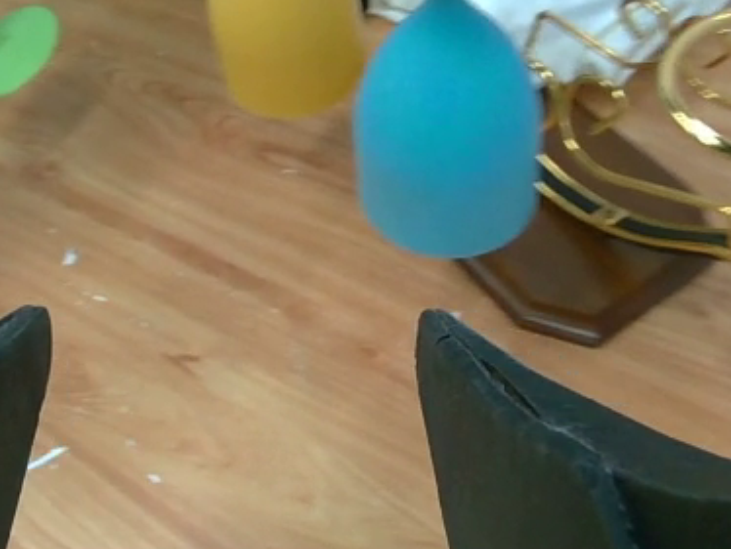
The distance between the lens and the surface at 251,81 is 393 millimetres.
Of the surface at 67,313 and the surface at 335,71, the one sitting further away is the surface at 67,313.
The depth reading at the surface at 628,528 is 70 millimetres.
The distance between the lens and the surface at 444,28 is 279 millimetres.
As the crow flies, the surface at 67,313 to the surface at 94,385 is 56 millimetres.
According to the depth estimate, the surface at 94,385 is 444 millimetres from the camera.
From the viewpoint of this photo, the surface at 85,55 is 585 millimetres away.
